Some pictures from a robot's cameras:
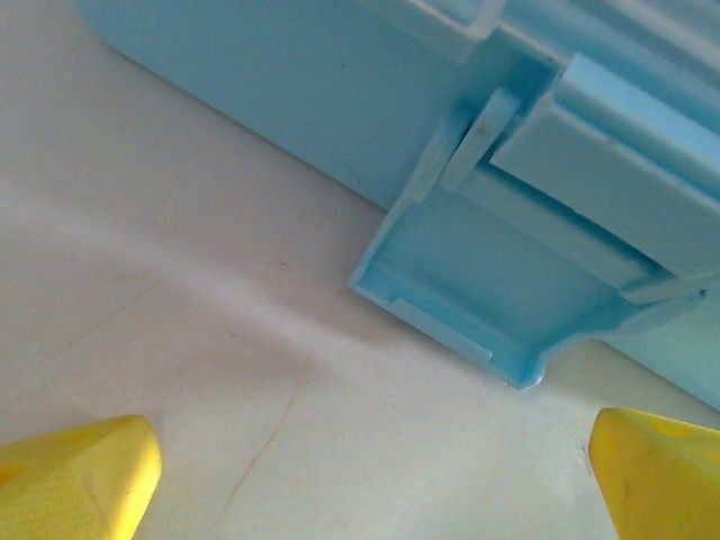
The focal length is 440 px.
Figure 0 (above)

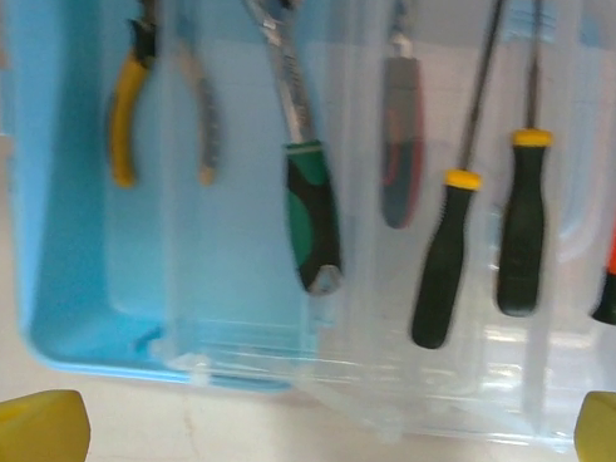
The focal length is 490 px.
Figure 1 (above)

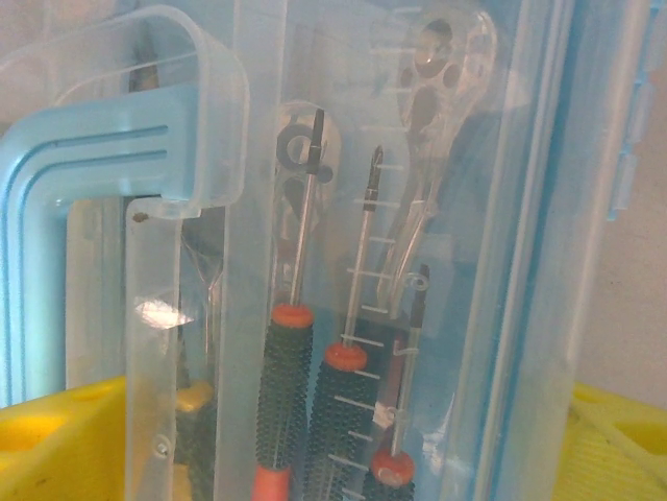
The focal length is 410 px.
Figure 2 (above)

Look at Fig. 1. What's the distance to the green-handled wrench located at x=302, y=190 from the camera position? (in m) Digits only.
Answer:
0.200
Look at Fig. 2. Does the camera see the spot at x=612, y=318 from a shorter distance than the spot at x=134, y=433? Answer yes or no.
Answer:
No
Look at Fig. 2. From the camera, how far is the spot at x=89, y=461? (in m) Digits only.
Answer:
0.068
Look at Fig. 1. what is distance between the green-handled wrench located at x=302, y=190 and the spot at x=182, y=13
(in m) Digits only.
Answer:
0.159
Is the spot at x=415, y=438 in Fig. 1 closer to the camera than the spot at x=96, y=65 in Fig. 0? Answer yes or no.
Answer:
No
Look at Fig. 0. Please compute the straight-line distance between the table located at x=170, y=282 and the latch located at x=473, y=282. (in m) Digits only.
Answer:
0.068
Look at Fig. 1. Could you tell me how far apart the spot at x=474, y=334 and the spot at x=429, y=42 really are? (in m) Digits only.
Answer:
0.168
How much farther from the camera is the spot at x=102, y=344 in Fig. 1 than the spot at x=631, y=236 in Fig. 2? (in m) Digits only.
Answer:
0.126
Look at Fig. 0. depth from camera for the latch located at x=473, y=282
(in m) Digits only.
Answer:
0.095
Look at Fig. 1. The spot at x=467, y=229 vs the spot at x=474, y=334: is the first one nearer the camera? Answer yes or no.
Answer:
Yes
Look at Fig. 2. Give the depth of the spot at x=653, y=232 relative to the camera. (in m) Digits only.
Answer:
0.146
